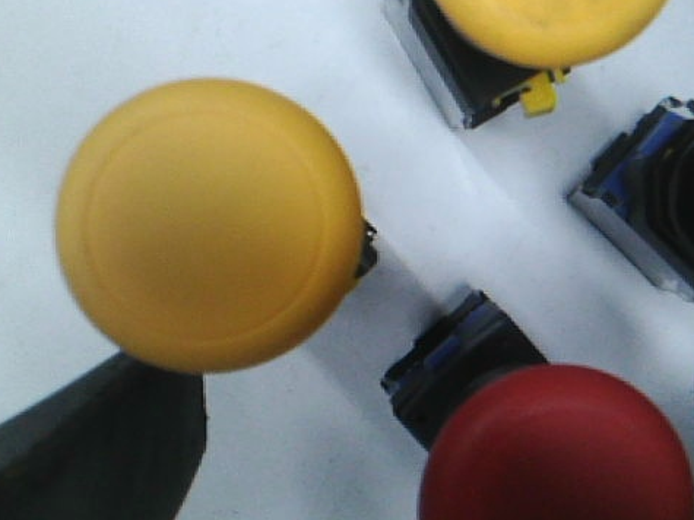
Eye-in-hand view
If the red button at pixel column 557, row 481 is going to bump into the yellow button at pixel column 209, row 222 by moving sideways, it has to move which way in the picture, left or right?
left
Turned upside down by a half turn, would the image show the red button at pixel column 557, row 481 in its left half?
yes
